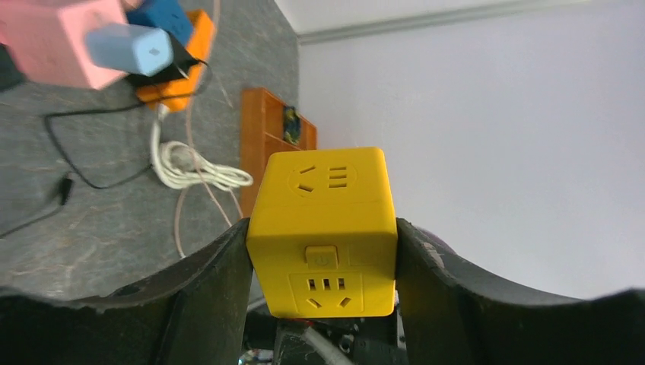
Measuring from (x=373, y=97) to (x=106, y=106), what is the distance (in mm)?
705

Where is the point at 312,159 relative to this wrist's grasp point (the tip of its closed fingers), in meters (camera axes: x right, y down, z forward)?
(-0.005, -0.030, 0.006)

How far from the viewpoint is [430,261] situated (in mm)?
96

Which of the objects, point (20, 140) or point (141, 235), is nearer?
point (20, 140)

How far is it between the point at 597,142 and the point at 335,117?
25.80 inches

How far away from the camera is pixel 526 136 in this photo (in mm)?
822

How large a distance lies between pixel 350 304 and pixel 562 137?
0.884 meters

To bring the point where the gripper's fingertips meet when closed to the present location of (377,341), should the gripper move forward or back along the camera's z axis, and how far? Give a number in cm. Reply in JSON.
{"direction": "forward", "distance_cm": 9.2}

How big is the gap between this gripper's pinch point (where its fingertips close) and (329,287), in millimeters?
28

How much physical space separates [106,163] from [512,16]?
986 millimetres

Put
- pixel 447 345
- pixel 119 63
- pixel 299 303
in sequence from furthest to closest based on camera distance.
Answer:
pixel 119 63, pixel 299 303, pixel 447 345

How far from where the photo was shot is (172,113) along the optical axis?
45.7 centimetres

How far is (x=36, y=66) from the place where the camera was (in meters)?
0.253

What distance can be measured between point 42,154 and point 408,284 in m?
0.345

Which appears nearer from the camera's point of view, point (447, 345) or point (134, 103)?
point (447, 345)

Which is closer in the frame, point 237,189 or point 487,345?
point 487,345

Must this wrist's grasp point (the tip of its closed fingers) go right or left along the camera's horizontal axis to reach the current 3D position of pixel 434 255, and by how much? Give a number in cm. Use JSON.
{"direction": "right", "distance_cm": 3.4}

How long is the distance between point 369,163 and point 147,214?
0.362m

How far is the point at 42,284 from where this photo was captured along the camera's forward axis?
0.294m

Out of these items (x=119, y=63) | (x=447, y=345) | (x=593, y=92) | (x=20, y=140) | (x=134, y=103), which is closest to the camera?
(x=447, y=345)

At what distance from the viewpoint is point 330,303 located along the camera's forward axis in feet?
0.474

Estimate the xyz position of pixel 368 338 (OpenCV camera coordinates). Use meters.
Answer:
(0.030, 0.115, 0.244)

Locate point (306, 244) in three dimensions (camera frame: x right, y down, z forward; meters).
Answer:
(-0.008, 0.023, 0.123)

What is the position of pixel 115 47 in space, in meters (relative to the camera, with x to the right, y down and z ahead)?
(-0.157, -0.101, 0.242)

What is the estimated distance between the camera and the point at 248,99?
2.080 ft

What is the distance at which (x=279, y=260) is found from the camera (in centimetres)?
12.9

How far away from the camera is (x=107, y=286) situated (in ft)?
1.164
